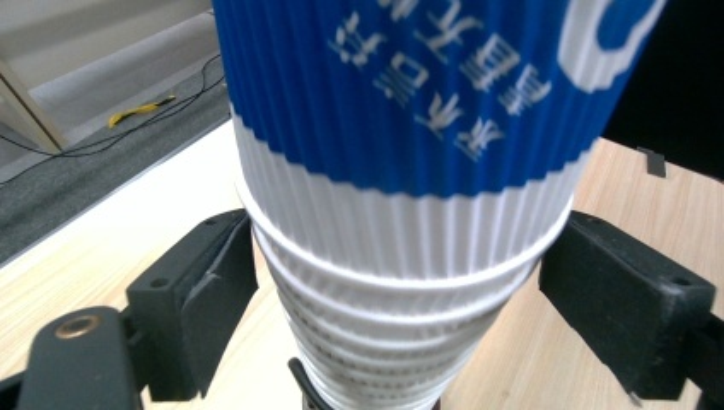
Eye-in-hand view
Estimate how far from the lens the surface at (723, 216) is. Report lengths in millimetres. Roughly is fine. Depth: 439 mm.
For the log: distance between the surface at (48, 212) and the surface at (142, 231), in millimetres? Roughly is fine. 1127 mm
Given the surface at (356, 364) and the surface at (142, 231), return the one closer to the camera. The surface at (356, 364) is nearer.
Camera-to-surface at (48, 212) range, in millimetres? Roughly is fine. That's 1198 mm.
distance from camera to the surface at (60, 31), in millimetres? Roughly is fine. Roughly 1307 mm from the viewpoint.
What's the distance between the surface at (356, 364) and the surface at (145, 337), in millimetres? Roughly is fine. It comes to 46 mm.
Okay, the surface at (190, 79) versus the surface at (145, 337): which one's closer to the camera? The surface at (145, 337).
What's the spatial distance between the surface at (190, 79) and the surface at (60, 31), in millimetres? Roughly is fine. Straight line: 484 mm.
